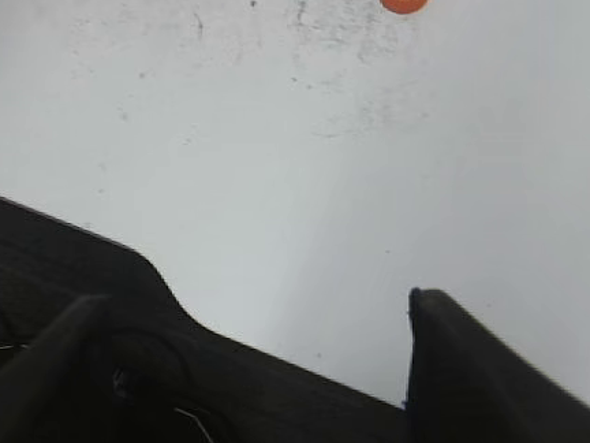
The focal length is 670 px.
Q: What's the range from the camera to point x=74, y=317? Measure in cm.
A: ~10.5cm
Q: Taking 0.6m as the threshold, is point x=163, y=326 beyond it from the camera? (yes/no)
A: yes
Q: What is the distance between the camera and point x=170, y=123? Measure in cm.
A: ~37.3cm
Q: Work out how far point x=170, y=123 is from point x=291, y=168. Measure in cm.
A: ~7.4cm
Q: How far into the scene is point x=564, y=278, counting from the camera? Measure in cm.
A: ~34.7cm
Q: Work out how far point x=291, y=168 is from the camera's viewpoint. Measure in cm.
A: ~36.5cm
